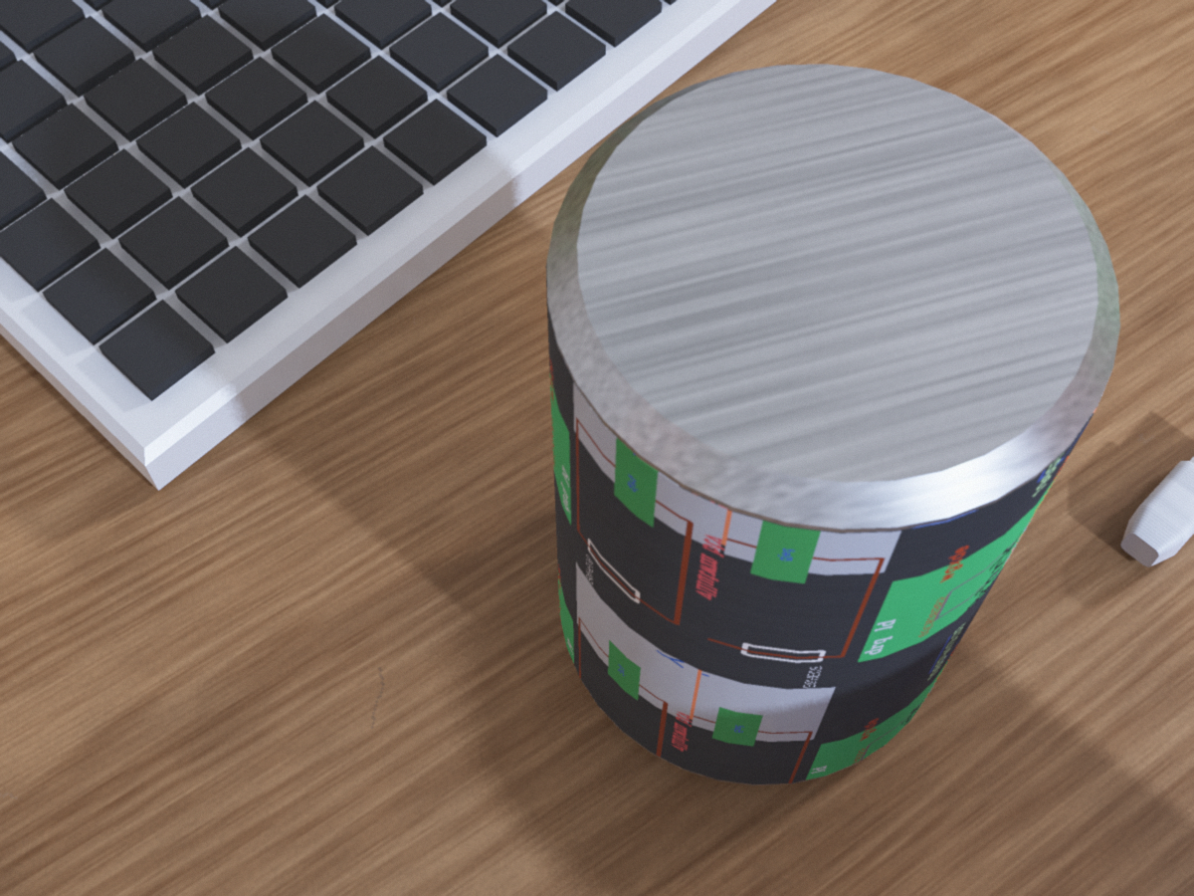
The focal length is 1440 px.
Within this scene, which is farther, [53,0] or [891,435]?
[53,0]

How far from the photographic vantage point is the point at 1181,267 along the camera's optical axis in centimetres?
32.0

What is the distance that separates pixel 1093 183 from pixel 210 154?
0.652 feet

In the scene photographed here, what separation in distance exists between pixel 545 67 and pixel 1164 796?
199 millimetres

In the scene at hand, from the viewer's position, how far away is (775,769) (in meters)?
0.249

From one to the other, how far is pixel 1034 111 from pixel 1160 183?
0.111 feet

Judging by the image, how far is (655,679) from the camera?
229 millimetres

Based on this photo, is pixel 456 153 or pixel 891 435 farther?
pixel 456 153

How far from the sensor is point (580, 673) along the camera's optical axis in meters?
0.264

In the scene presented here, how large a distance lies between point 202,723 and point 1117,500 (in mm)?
184

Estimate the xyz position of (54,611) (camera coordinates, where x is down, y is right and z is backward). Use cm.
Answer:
(3.1, -10.4, -27.8)

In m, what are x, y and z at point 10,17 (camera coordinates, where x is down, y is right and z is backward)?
(-0.099, -0.135, -0.333)

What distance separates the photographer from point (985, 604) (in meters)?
0.279

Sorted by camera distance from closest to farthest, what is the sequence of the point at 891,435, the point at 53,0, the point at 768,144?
the point at 891,435, the point at 768,144, the point at 53,0

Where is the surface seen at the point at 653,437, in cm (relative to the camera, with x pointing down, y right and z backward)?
(-0.1, 0.7, -17.3)

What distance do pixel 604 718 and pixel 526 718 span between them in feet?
0.047

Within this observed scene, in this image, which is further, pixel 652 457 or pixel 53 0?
pixel 53 0

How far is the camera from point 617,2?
1.103 feet

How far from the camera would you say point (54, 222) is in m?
0.303

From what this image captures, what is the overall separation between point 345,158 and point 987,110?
15.1 cm

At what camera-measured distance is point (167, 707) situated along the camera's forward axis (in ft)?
0.880

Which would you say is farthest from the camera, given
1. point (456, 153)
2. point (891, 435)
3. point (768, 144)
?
point (456, 153)

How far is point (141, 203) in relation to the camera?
30.6 cm
